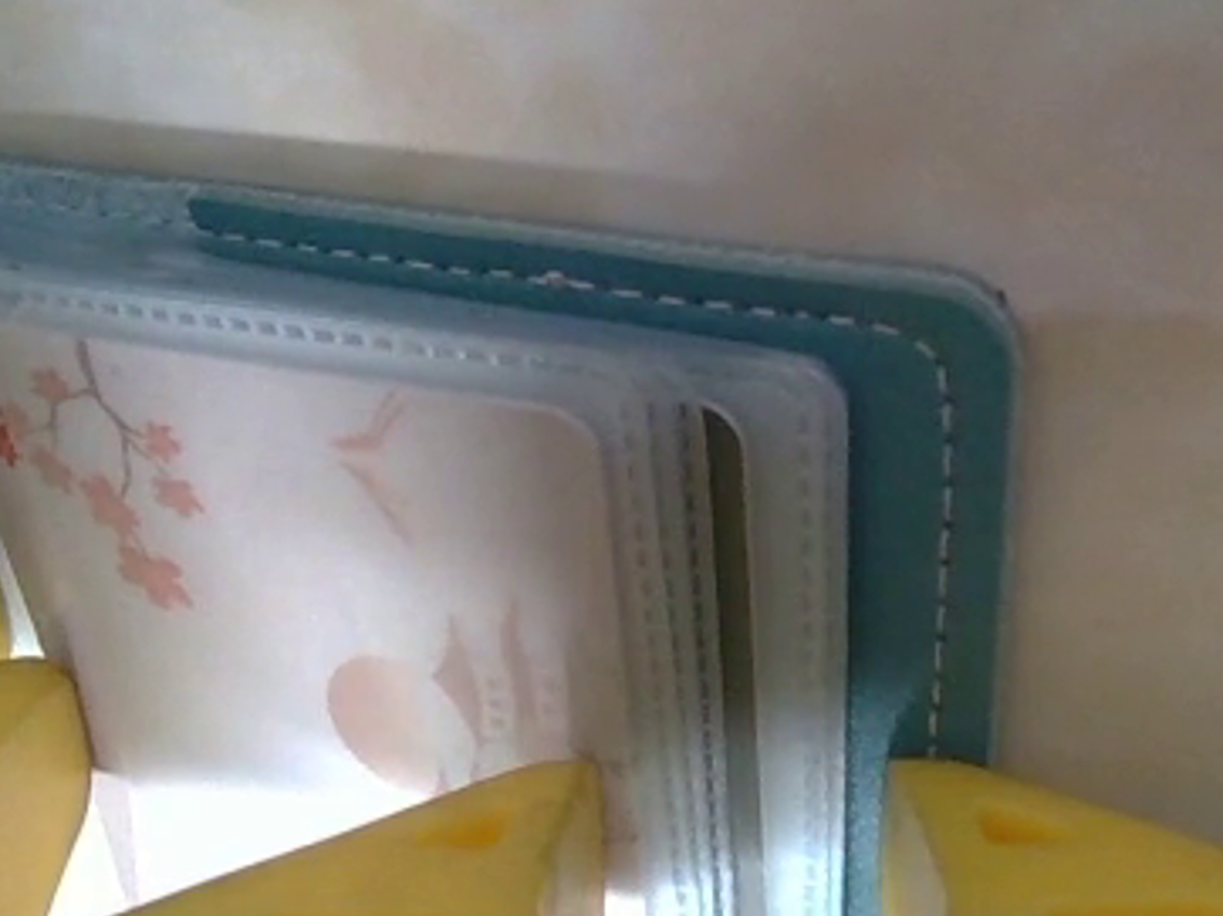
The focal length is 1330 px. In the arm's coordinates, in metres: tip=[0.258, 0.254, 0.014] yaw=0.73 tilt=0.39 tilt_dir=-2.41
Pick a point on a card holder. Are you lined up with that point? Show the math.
Card holder: pixel (788, 424)
Where the gripper would land: (749, 821)
Error right in the picture ≈ 0.002 m
Error up in the picture ≈ 0.033 m
Picture right, in the arm's axes = (cos(yaw), sin(yaw)) = (cos(0.73), sin(0.73)) = (0.745, 0.667)
Picture up, in the arm's axes = (-sin(yaw), cos(yaw)) = (-0.667, 0.745)
Move = error right × picture right + error up × picture up = 0.002 × (0.745, 0.667) + 0.033 × (-0.667, 0.745) = (-0.021, 0.026) m
Target = tip + move = (0.258, 0.254) + (-0.021, 0.026) = (0.237, 0.280) m
Distance to move = √((-0.021)² + 0.026²) = 0.033 m
Lined up (within 0.02 m)? 0.033 ≥ 0.02, so no
